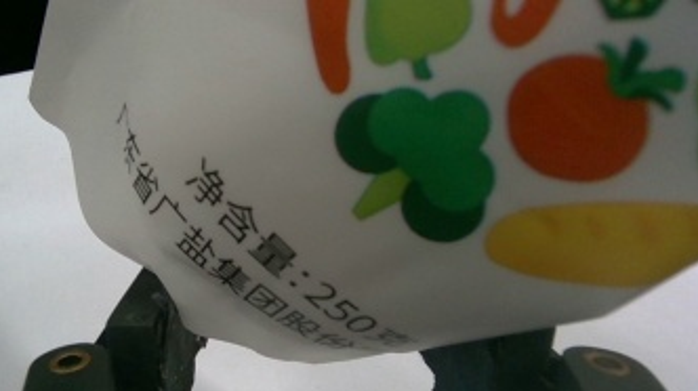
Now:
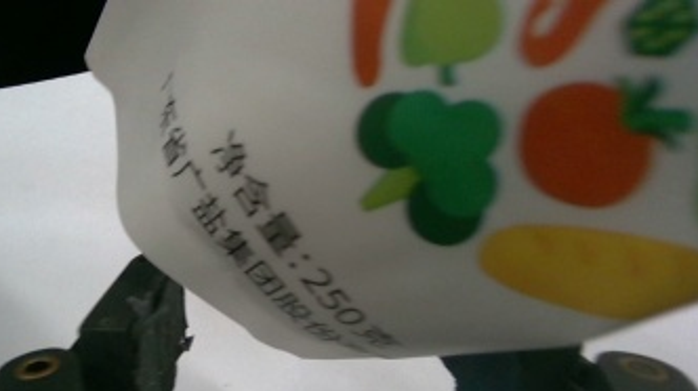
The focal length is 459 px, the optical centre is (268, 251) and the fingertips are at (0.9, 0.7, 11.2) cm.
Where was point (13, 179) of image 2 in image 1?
out of view
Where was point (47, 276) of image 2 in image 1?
[21, 284]
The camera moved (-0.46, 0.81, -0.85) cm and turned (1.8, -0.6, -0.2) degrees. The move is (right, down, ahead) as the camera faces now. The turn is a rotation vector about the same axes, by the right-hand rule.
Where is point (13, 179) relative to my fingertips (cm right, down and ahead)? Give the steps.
In image 1: out of view, so can't triangulate
Depth by eye ~ 25.2 cm
Right of the camera = (x - centre x) * depth / focal length = (13 - 268) * 25.2 / 459 = -14.0 cm
Down from the camera = (y - centre y) * depth / focal length = (179 - 251) * 25.2 / 459 = -4.0 cm
From the fingertips = (right, down, depth) - fingertips = (-14.0, -4.0, 25.2) - (0.9, 0.7, 11.2) = (-14.9, -4.7, 14.0) cm
Between the fingers? no
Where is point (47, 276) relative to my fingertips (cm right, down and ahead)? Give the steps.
In image 1: (21, 284)
Lens distortion: small
Without the rotation = (21, 284) rotated by (-1.8, 0.6, 0.2) degrees = (26, 297)
Disparity in x = 26 - 47 = -21 px
Pixels from centre = 26 - 268 = -242 px
Depth = (focal length * move right - pixels from centre * move ahead) / disparity = (459 * (-0.46) - (-242) * (-0.85)) / (-21) = (-211.14 - 205.7) / (-21) = -416.84 / (-21) = 19.8 cm
Right of the camera = (x - centre x) * depth / focal length = (47 - 268) * 19.8 / 459 = -9.5 cm
Down from the camera = (y - centre y) * depth / focal length = (276 - 251) * 19.8 / 459 = 1.1 cm
From the fingertips = (right, down, depth) - fingertips = (-9.5, 1.1, 19.8) - (0.9, 0.7, 11.2) = (-10.4, 0.4, 8.6) cm
Between the fingers? no
